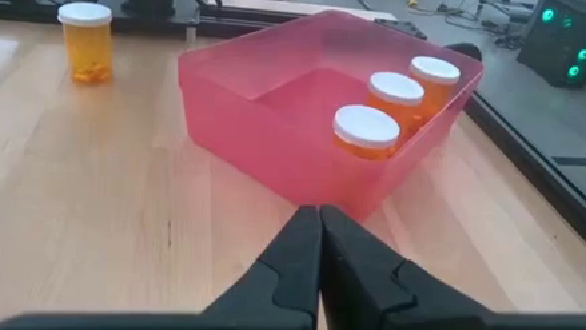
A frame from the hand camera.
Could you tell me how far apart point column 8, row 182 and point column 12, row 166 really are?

0.7 inches

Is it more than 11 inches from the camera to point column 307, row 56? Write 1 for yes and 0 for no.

1

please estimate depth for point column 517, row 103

109.3 inches

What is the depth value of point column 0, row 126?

13.5 inches

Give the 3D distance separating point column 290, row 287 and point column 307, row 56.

17.9 inches

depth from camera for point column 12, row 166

12.0 inches

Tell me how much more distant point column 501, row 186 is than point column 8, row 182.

4.2 inches

